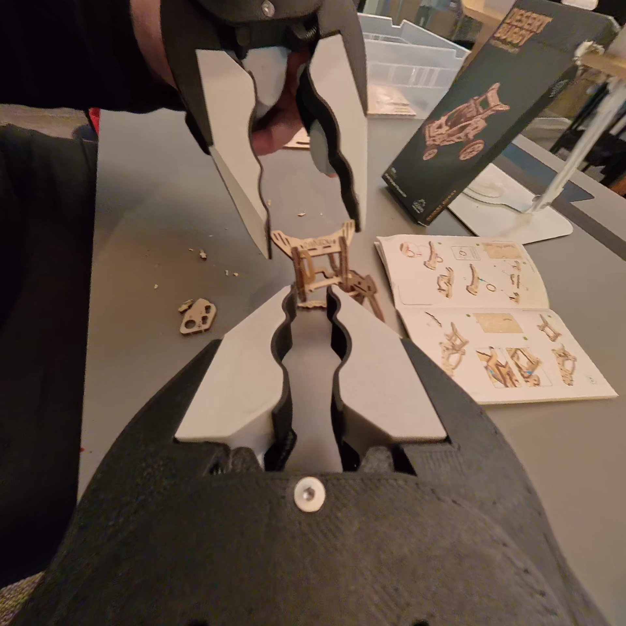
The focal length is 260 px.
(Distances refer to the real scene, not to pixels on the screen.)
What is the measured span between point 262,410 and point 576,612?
0.064 m

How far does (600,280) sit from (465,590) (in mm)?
414

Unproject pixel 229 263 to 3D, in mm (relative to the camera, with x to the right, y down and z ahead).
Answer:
(-75, -45, 238)

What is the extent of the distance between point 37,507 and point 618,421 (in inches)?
15.94

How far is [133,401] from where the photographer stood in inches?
6.38

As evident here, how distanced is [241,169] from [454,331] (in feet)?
0.659

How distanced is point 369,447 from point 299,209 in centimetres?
27.7

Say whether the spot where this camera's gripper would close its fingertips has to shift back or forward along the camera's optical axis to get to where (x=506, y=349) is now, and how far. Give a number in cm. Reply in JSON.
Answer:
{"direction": "forward", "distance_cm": 6.7}

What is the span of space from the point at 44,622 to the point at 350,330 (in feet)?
0.293

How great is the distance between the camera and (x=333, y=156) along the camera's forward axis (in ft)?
0.531

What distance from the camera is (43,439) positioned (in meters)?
0.159

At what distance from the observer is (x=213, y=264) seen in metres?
0.234

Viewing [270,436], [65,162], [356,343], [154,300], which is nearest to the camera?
[270,436]

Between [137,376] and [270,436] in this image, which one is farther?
[137,376]

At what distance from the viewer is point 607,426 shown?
19.9 cm

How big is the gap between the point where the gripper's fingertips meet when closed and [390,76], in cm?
48.6

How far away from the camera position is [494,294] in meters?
0.255

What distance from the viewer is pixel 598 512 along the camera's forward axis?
164 mm

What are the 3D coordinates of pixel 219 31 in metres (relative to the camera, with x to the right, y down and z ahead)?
(-0.047, -0.141, 0.131)

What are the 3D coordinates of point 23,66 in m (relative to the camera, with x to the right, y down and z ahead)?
(-0.198, -0.169, 0.180)

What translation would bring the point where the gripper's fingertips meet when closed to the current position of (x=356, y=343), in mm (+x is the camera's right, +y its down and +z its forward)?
(15, 26, -60)

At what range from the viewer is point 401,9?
146.39 inches

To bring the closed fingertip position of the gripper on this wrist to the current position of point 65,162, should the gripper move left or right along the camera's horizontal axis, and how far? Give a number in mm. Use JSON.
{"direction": "left", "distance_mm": 268}

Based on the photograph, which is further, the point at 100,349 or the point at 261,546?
the point at 100,349

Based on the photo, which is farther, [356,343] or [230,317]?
[230,317]

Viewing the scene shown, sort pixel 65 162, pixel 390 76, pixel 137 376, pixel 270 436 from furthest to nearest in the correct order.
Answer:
1. pixel 390 76
2. pixel 65 162
3. pixel 137 376
4. pixel 270 436

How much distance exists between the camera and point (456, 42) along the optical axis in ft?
13.812
